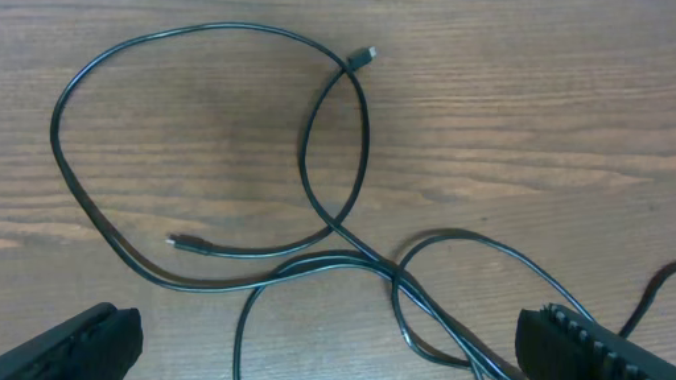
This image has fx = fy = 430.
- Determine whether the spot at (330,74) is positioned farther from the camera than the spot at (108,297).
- yes
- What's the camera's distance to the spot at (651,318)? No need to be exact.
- 34 cm
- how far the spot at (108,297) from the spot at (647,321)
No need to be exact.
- 41 cm
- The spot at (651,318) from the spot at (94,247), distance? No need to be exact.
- 43 cm
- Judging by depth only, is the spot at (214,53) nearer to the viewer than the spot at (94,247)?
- no
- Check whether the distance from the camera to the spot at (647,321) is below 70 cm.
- yes
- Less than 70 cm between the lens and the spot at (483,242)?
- yes
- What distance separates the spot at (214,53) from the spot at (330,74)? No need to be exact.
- 10 cm
